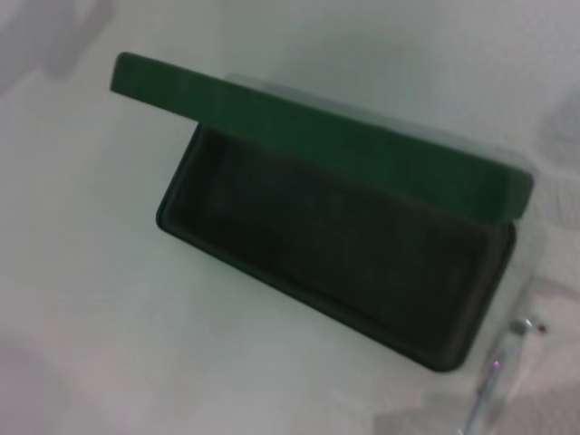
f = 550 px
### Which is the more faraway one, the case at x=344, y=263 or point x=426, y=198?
case at x=344, y=263

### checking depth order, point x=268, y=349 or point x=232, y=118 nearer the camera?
point x=232, y=118

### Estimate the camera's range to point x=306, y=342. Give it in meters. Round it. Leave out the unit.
0.25

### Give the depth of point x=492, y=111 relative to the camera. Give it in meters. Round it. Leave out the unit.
0.23

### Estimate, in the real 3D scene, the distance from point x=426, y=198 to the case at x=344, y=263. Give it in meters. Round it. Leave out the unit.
0.08

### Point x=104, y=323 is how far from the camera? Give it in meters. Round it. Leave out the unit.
0.30

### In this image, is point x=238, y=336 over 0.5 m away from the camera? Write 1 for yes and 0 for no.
0

